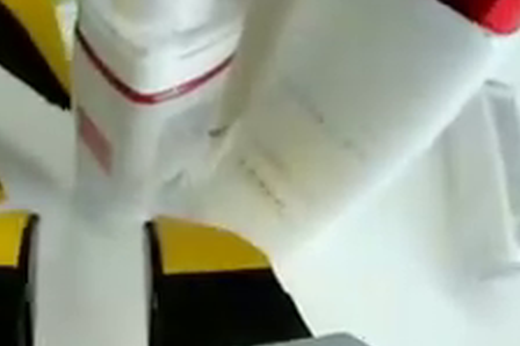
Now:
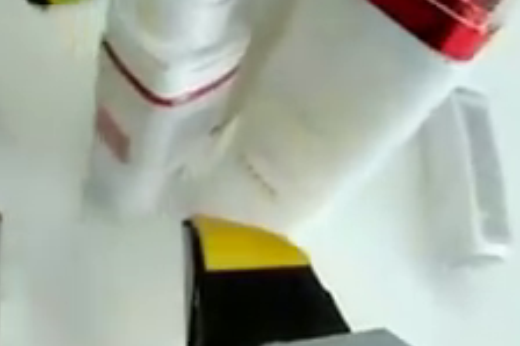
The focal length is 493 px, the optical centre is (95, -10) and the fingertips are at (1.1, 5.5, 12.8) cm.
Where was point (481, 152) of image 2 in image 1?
[512, 150]
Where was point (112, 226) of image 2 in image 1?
[104, 239]
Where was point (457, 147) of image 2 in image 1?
[486, 146]
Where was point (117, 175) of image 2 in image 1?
[102, 186]
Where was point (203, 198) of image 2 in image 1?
[203, 210]
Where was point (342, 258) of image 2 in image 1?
[355, 271]
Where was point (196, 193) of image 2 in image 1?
[195, 205]
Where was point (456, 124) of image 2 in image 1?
[484, 120]
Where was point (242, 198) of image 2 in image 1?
[245, 209]
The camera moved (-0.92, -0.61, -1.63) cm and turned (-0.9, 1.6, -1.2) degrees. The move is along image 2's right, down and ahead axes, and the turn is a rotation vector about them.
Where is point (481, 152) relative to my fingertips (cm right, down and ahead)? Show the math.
Same point in image 1: (512, 150)
Lens distortion: too large to triangulate
Depth by eye ≈ 15.5 cm
Right of the camera ≈ 16.6 cm
Down from the camera ≈ 7.0 cm
From the fingertips = (right, down, depth) − fingertips = (16.6, 7.0, 15.5) − (1.1, 5.5, 12.8) = (15.5, 1.5, 2.7) cm
Would closing now pinch that exact spot? no
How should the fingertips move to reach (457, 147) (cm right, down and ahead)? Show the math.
Same point in image 1: (486, 146)
Lens distortion: too large to triangulate
Depth by eye ≈ 16.5 cm
Right of the camera ≈ 15.9 cm
Down from the camera ≈ 6.9 cm
From the fingertips = (right, down, depth) − fingertips = (15.9, 6.9, 16.5) − (1.1, 5.5, 12.8) = (14.8, 1.4, 3.7) cm
Would closing now pinch that exact spot? no
